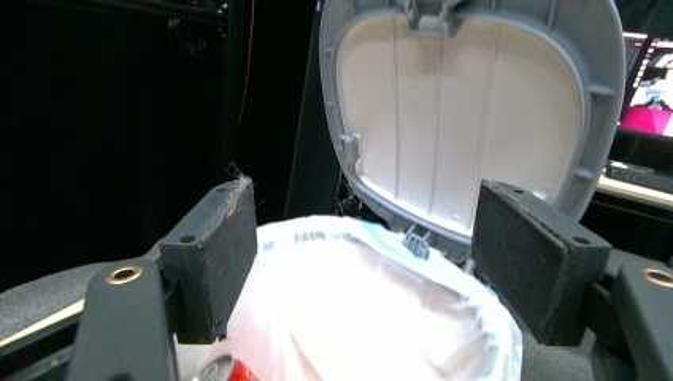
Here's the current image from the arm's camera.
Question: I'd like the distance from the camera to the lit screen located at (646, 88).
Answer: Close to 136.5 centimetres.

Question: Compute the depth of the raised lid located at (467, 102) in camera coordinates.
Answer: 21.4 centimetres, roughly.

Question: Need depth of the white liner bag located at (373, 316) from the camera.
Answer: It's 29.4 centimetres away.

